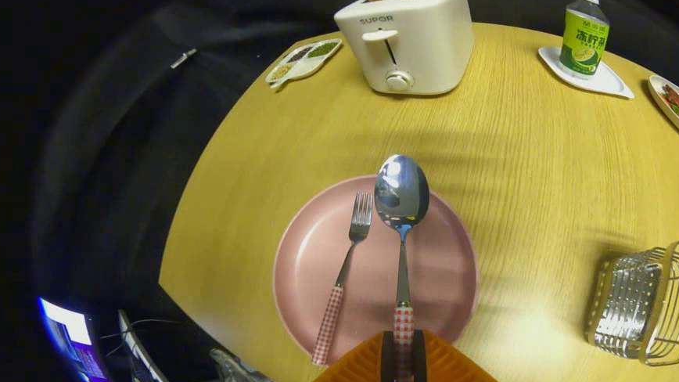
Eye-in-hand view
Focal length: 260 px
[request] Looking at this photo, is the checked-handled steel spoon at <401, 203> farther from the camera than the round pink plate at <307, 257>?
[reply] No
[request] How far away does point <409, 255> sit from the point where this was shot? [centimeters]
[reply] 22.4 cm
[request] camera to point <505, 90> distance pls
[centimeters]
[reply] 27.3 cm
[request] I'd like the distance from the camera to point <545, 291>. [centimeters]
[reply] 15.5 cm
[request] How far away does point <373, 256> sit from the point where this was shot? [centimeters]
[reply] 24.0 cm
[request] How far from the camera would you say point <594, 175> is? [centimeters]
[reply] 17.3 cm
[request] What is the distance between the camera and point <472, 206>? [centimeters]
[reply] 22.5 cm
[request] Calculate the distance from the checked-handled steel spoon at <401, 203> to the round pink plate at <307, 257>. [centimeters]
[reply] 13.9 cm
